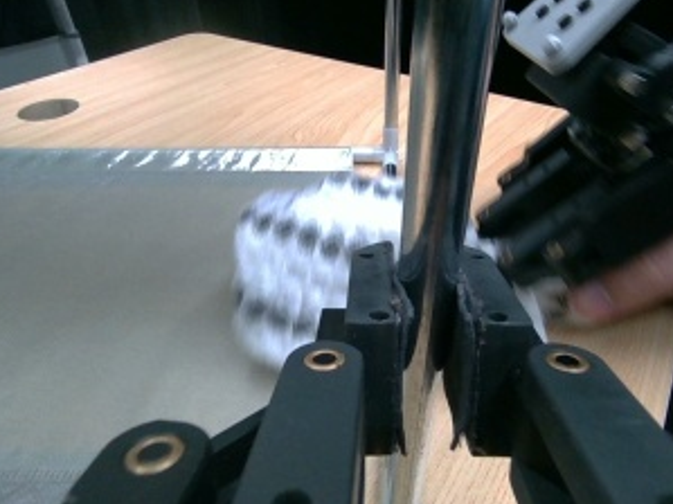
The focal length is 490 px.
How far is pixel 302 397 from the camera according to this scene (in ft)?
0.212

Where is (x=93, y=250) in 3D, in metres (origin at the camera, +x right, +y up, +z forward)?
(-0.139, 0.000, 0.290)

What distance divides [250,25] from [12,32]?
0.776 m

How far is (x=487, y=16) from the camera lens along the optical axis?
65mm

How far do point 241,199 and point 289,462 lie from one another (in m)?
0.286

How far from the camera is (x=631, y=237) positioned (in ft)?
0.551

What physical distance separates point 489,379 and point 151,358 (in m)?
0.185

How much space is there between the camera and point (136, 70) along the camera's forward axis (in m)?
0.535

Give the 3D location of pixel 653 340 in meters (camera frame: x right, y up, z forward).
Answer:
(0.151, -0.042, 0.221)

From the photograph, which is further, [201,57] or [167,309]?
[201,57]

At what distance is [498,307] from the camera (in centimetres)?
8.1

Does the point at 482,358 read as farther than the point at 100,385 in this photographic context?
No

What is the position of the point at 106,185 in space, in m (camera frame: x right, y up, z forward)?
(-0.158, 0.046, 0.348)

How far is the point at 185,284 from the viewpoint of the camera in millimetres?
265

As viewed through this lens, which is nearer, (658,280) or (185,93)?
(658,280)

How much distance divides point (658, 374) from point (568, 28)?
15.5cm

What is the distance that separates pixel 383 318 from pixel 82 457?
16.4 cm

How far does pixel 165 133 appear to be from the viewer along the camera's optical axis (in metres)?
0.412

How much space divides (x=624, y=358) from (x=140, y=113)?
1.378 feet

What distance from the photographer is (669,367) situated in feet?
0.685

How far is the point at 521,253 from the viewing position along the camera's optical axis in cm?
18.7

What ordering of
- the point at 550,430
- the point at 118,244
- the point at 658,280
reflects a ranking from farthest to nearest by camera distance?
the point at 118,244 → the point at 658,280 → the point at 550,430

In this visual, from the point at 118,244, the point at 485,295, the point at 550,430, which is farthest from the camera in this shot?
the point at 118,244
